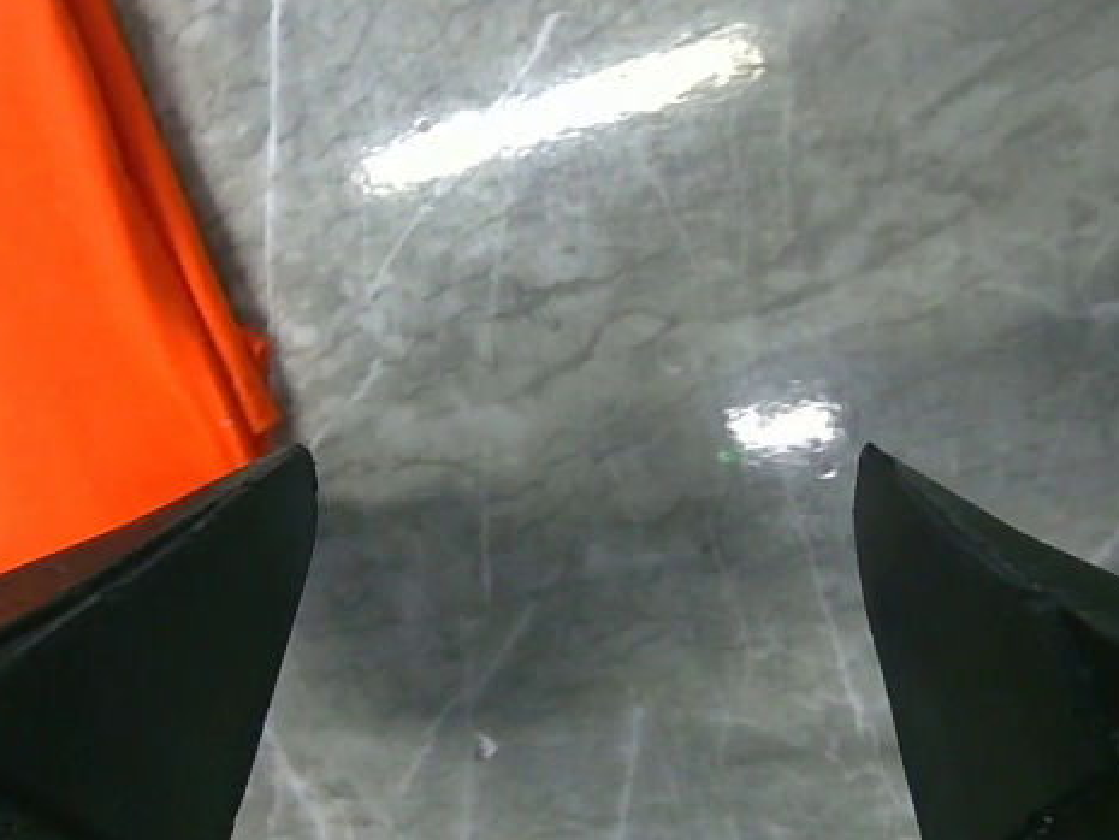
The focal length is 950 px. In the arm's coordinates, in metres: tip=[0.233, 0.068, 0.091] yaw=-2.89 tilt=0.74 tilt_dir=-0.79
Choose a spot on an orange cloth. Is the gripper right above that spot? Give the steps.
Orange cloth: at (46, 371)
Spot straight below the gripper: (743, 355)
Gap right in the picture ≈ -0.212 m
Gap up in the picture ≈ -0.020 m
Picture right, in the arm's axes = (cos(yaw), sin(yaw)) = (cos(-2.89), sin(-2.89)) = (-0.969, -0.249)
Picture up, in the arm's axes = (-sin(yaw), cos(yaw)) = (0.249, -0.969)
Move = gap right × picture right + gap up × picture up = -0.212 × (-0.969, -0.249) + (-0.020) × (0.249, -0.969) = (0.200, 0.072) m
Target = tip + move = (0.233, 0.068) + (0.200, 0.072) = (0.433, 0.140) m
Length of the move = √(0.200² + 0.072²) = 0.213 m
Lined up (within 0.02 m)? 0.213 ≥ 0.02, so no
